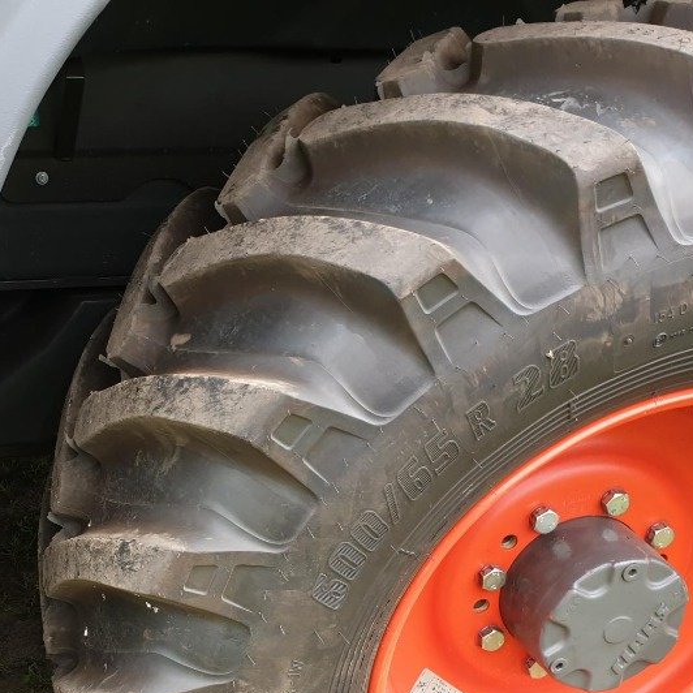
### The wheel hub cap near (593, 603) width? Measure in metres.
approx. 0.25 metres

